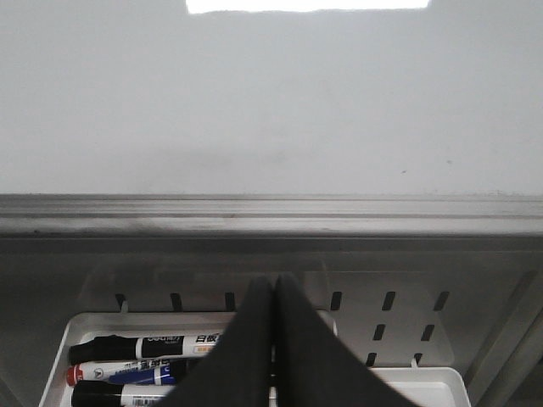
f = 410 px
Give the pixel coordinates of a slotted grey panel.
(399, 309)
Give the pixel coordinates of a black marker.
(144, 347)
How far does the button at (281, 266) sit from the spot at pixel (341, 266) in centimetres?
not in view
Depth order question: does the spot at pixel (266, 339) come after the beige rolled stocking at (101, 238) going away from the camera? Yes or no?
not found
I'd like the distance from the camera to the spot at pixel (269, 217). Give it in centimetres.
roughly 19.4 cm
